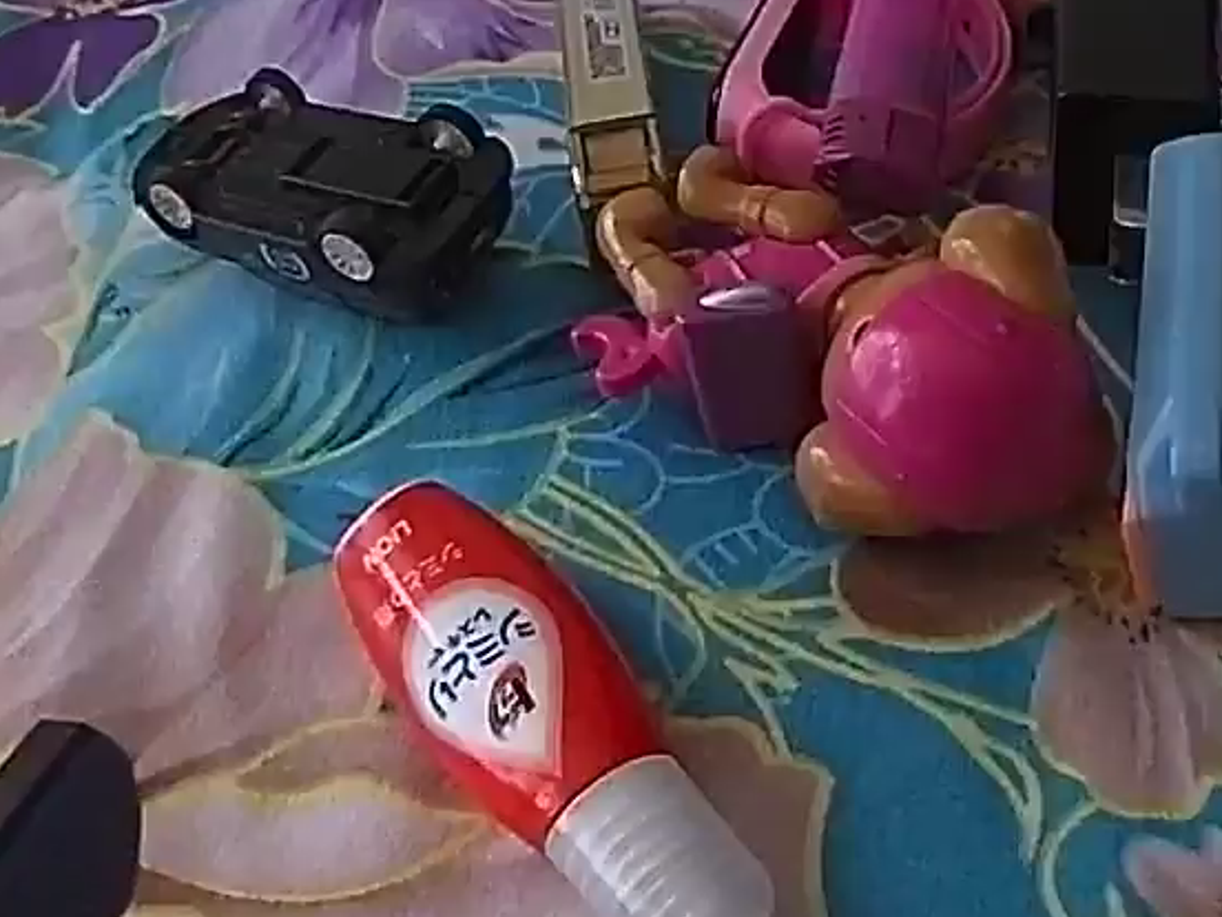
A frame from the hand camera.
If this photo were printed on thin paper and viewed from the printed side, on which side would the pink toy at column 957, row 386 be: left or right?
right
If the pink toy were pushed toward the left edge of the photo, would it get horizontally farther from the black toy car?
no
